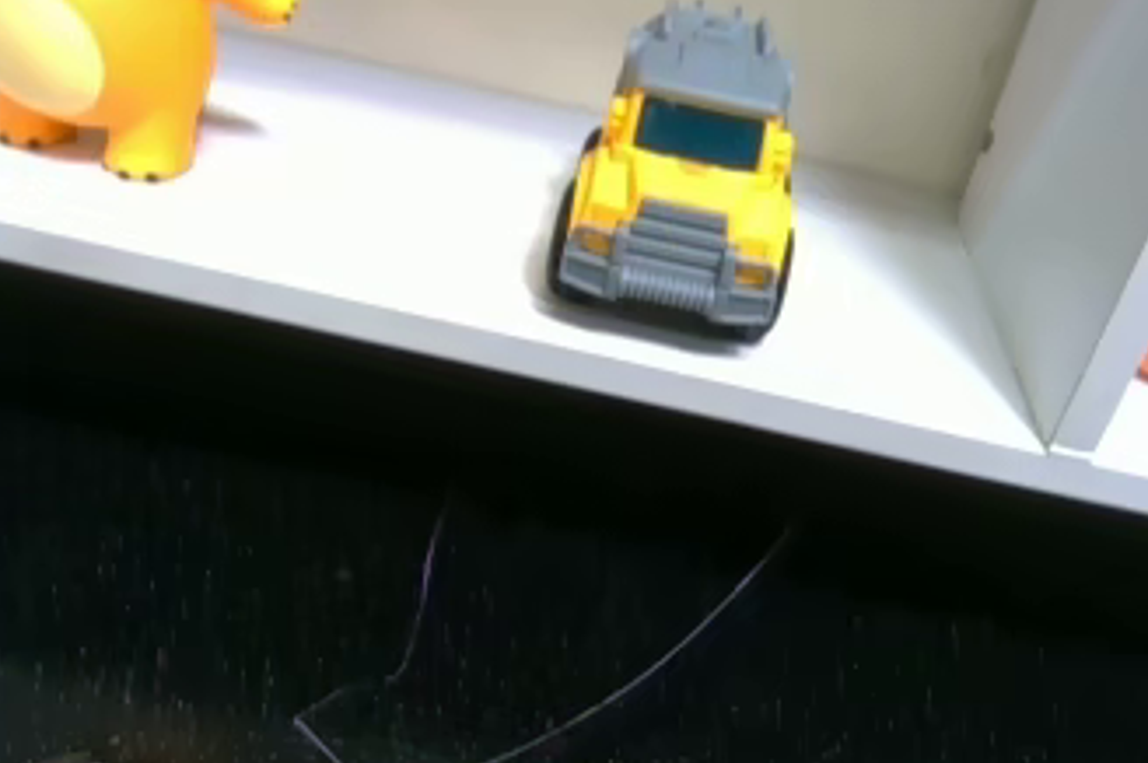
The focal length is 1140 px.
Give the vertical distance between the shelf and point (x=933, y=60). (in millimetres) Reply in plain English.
It's 44 millimeters up.
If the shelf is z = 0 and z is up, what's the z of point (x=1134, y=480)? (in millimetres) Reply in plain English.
It's 0 millimeters up.
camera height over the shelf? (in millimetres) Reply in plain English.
It's 137 millimeters up.
